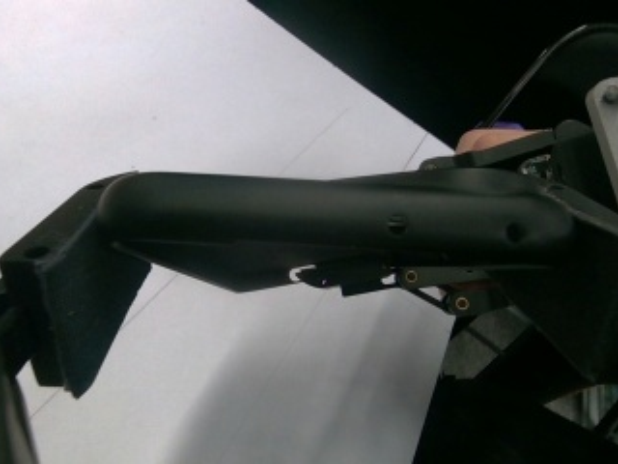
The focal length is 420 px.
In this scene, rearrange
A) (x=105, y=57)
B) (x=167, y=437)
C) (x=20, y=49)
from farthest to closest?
1. (x=105, y=57)
2. (x=20, y=49)
3. (x=167, y=437)

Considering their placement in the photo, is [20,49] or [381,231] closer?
[381,231]

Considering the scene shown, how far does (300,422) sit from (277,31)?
45.3 cm

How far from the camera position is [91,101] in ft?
1.10

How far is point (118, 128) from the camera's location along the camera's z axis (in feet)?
1.08

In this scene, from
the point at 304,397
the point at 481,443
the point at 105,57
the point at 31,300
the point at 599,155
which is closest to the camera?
the point at 31,300

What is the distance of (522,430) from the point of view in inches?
12.42

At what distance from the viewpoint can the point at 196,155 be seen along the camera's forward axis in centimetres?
35.1

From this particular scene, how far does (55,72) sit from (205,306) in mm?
237

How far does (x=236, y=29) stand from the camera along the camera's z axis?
0.48m

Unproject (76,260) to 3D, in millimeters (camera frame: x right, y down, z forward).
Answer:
(-41, 5, 72)

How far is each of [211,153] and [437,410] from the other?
276mm

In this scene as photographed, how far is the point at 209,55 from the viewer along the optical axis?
436 millimetres

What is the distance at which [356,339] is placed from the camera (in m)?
0.32

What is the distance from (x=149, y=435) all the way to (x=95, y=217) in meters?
0.19

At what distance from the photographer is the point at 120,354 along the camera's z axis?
238 millimetres

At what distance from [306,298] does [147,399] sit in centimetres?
13.1

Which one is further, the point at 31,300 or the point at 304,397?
the point at 304,397

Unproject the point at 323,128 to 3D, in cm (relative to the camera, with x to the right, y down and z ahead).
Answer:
(1.5, -11.1, 45.0)

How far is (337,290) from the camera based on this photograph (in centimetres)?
33.5

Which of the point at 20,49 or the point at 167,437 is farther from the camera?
the point at 20,49

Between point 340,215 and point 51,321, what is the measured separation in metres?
0.05

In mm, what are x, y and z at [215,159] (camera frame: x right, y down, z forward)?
(-81, -63, 358)
